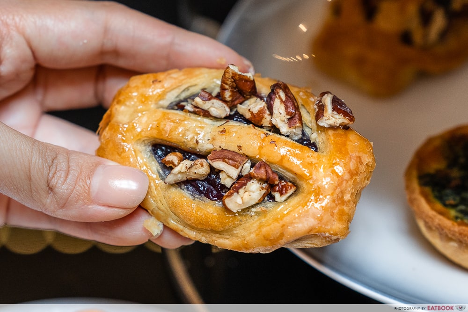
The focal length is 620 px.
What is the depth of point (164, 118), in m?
0.171
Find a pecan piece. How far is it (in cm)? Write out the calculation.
Position in the image: (285, 111)
Edges: (274, 83), (296, 139)
Apparent size = sqrt((296 - 274)^2 + (139 - 83)^2) = 60 px
True size ≈ 1.6 cm
Distance = focal length * true size / apparent size = 620 * 1.6 / 60 = 16.5 cm
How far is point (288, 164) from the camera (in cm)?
15.9
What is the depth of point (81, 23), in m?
0.202
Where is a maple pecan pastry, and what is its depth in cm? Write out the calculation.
Position in the image: (240, 158)
Edges: (104, 117), (360, 192)
Apparent size = sqrt((360 - 104)^2 + (192 - 117)^2) = 267 px
True size ≈ 7.1 cm
Distance = focal length * true size / apparent size = 620 * 7.1 / 267 = 16.5 cm
